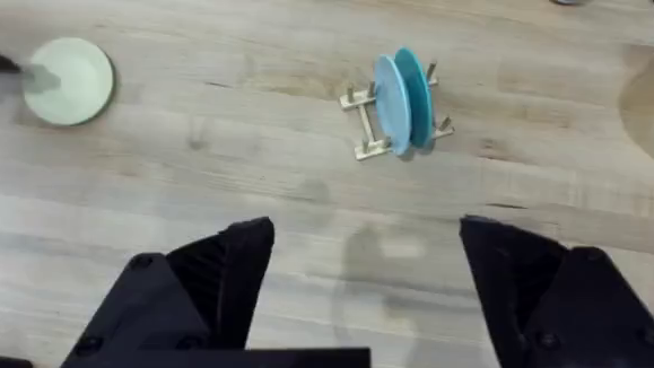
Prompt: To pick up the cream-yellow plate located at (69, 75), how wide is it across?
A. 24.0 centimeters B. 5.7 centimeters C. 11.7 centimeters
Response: C.

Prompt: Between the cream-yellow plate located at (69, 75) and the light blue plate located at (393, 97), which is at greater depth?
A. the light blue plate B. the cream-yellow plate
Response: B.

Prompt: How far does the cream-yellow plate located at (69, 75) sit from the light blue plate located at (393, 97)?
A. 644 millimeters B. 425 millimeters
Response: B.

